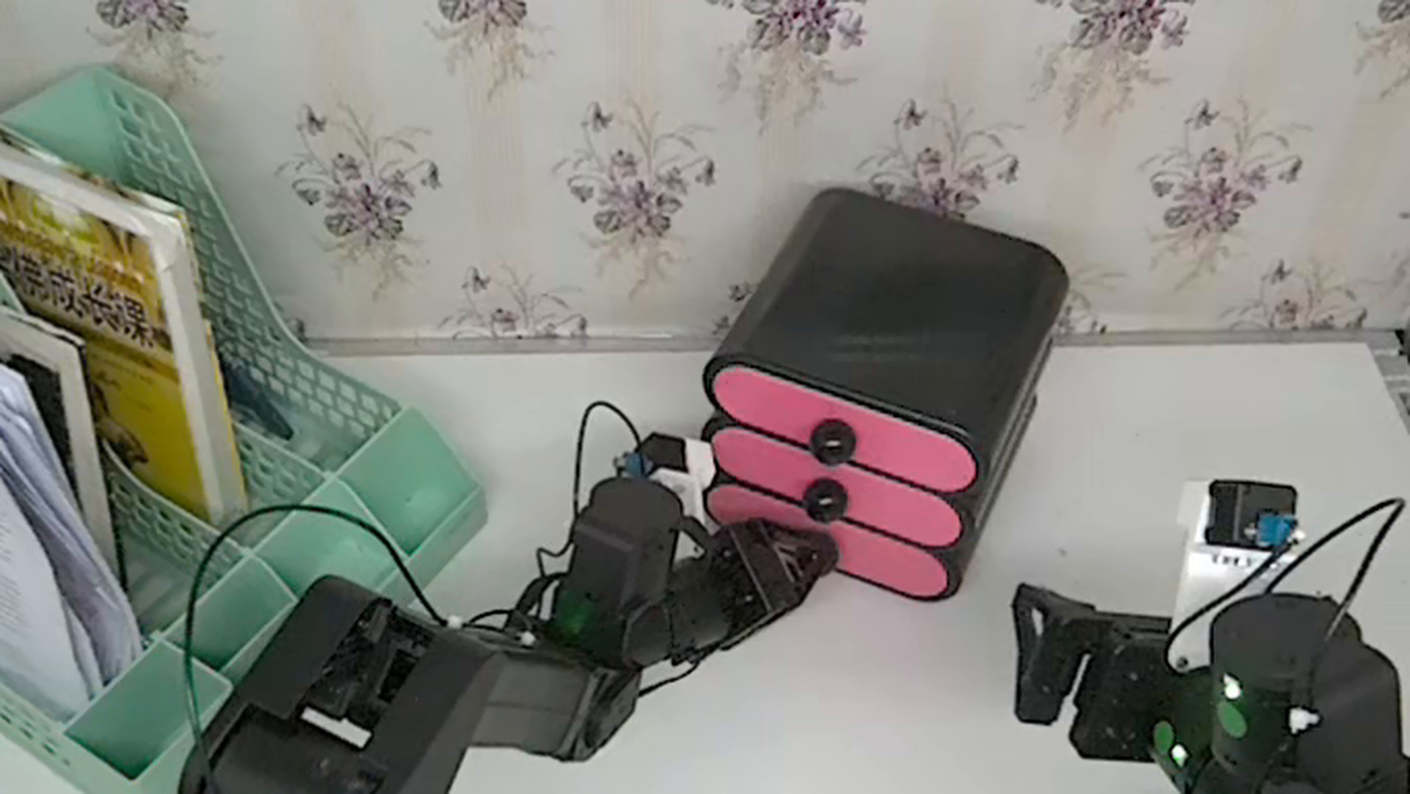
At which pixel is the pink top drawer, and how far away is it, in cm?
(941, 453), 94.5 cm
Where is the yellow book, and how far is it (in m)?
(118, 271), 0.940 m
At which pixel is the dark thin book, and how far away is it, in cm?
(52, 362), 92.9 cm
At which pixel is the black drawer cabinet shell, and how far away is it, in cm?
(937, 327), 101.6 cm
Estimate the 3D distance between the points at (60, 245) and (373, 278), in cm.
30.9
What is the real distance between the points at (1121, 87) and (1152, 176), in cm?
9.4
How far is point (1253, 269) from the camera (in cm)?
122.8
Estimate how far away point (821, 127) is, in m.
1.123
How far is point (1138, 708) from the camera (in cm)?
70.7
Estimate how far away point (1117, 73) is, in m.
1.100
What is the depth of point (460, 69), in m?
1.085
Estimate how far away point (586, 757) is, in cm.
87.1
